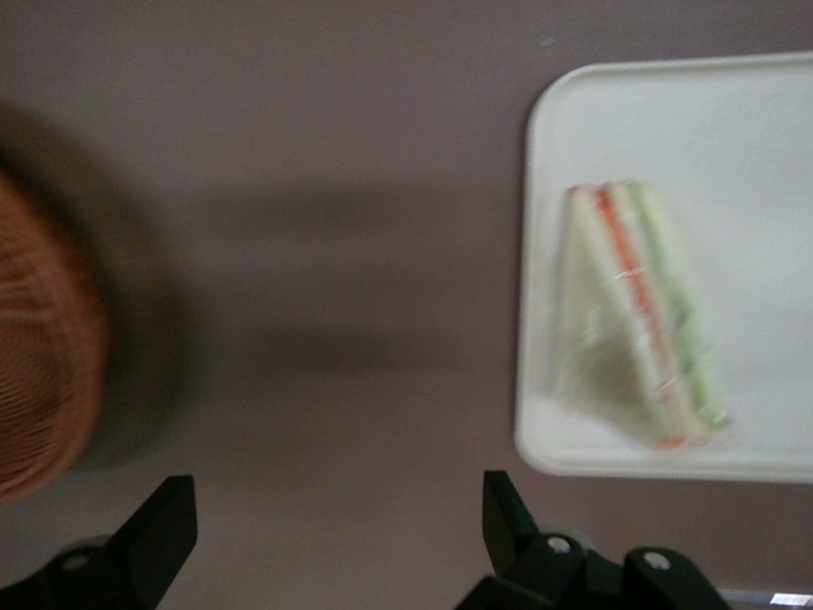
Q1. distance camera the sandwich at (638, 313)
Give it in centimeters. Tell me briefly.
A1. In this image, the depth of the sandwich at (638, 313) is roughly 31.5 cm.

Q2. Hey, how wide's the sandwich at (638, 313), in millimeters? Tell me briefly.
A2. Measured across, the sandwich at (638, 313) comes to 88 mm.

